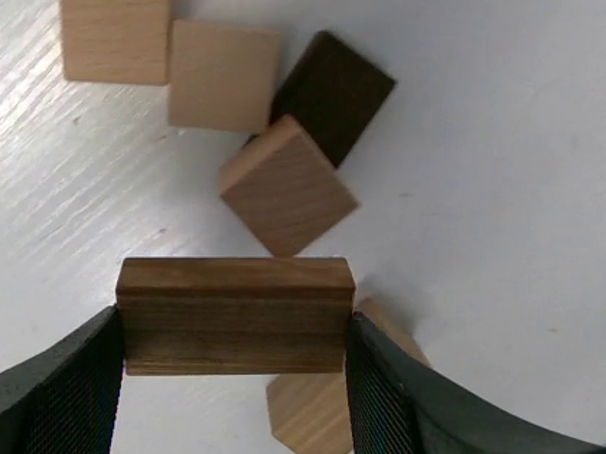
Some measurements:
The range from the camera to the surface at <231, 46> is 16.1 cm.
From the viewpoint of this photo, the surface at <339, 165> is 19.3 cm away.
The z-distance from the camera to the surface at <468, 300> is 23.5 cm.
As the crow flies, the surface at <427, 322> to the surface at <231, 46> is 13.7 cm.
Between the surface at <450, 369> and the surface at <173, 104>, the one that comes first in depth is the surface at <173, 104>.
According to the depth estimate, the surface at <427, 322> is 23.6 cm from the camera.
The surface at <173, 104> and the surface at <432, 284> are 12.6 cm apart.
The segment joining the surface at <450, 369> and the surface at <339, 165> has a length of 11.0 cm.
